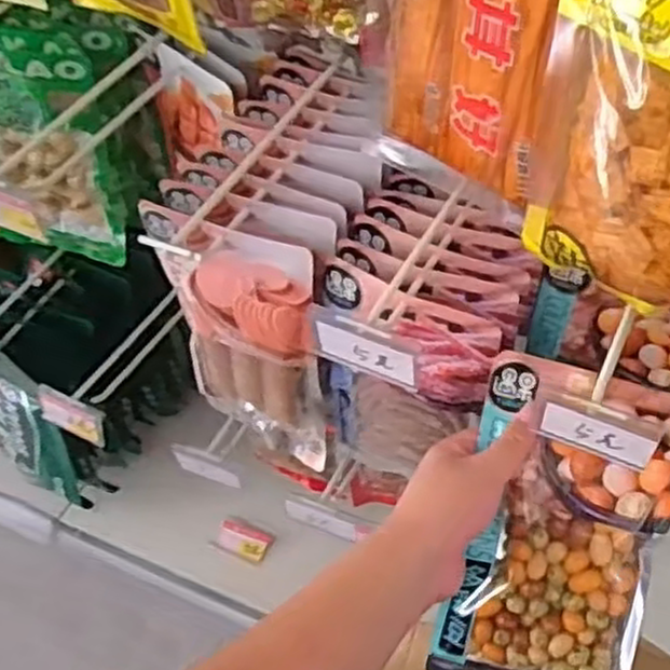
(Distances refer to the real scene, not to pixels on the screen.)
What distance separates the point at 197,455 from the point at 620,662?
0.46 metres

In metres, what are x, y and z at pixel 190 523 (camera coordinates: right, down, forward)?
(-0.189, 0.259, 1.162)

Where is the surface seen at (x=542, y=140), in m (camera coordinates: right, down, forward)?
(0.121, -0.111, 0.476)

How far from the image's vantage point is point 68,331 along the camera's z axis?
1.06 meters

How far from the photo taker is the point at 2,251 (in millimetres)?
1168

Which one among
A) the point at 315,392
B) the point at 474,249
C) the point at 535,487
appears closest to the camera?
the point at 535,487

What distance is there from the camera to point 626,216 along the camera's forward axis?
426 mm

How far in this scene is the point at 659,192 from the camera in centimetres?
40.4

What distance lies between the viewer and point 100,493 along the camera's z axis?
1146 millimetres

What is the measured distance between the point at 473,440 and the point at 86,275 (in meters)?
0.68

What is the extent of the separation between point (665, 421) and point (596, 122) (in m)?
0.21

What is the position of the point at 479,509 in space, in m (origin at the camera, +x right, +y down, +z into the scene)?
(0.094, 0.113, 0.522)

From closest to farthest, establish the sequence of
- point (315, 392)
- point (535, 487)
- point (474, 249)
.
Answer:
point (535, 487) < point (474, 249) < point (315, 392)

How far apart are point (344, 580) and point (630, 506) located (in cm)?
20.4

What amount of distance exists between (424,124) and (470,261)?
0.11 m

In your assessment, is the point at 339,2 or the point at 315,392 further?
the point at 315,392

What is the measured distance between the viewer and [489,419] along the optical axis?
56.6 cm

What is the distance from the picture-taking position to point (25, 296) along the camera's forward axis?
41.84 inches

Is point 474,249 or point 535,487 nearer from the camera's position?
point 535,487

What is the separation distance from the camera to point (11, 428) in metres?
1.06

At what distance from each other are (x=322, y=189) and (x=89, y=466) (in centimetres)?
59.5

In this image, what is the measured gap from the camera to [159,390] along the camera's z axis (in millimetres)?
1174
